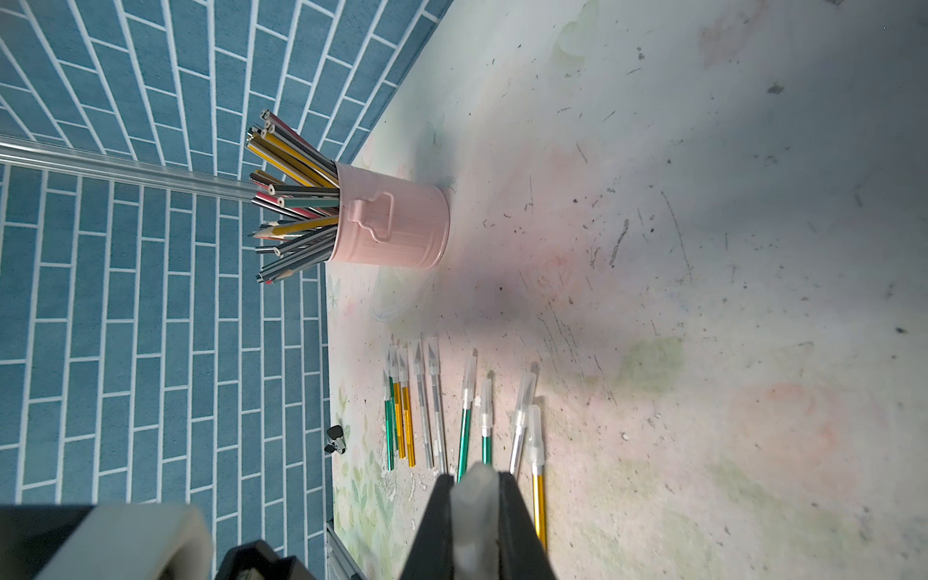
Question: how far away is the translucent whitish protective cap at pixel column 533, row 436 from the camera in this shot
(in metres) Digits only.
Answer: 0.252

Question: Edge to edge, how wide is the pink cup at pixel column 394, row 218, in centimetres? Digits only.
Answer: 11.2

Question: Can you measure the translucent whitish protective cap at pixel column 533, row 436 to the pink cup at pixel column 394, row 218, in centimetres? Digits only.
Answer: 21.9

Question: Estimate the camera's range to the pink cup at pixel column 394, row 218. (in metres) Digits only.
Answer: 0.315

